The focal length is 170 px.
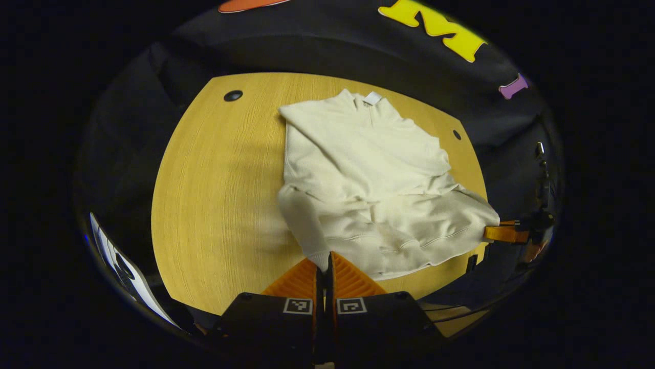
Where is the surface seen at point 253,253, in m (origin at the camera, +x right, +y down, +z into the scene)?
(-0.116, 0.119, 0.222)

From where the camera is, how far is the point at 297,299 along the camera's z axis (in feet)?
0.207

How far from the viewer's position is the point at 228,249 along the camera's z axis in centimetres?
21.5

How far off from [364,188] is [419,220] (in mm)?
132

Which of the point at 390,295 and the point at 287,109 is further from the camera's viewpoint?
the point at 287,109

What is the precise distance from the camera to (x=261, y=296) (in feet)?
0.202

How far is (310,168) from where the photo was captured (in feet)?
0.838

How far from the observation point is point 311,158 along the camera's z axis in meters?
0.263

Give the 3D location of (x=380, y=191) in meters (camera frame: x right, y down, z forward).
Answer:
(0.095, 0.009, 0.273)

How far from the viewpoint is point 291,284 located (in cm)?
8.5

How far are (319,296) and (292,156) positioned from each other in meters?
0.231

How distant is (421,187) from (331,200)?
0.639 feet

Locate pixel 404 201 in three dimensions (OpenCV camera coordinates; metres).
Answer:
(0.148, 0.029, 0.284)

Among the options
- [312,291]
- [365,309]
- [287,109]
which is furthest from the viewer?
[287,109]

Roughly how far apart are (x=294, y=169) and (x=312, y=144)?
60mm

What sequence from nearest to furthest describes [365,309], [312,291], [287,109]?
1. [365,309]
2. [312,291]
3. [287,109]

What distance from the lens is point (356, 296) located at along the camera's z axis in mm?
71

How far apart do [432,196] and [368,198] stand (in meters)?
0.157

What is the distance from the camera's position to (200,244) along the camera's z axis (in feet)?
0.672

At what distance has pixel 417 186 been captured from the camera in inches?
11.60

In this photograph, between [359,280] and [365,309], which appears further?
[359,280]
